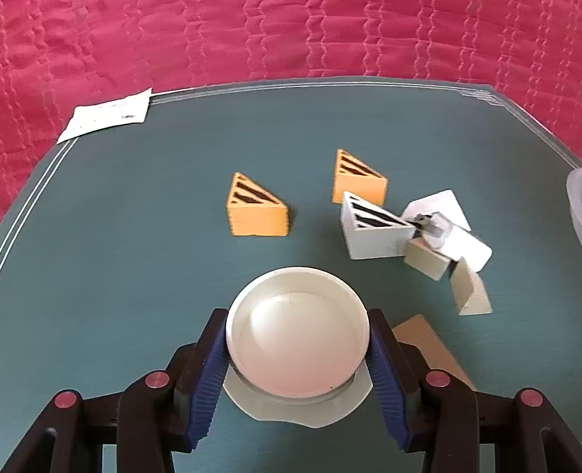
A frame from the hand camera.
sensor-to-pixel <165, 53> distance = 45 centimeters
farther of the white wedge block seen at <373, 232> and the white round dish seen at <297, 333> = the white wedge block
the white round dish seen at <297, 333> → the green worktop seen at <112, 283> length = 17 centimeters
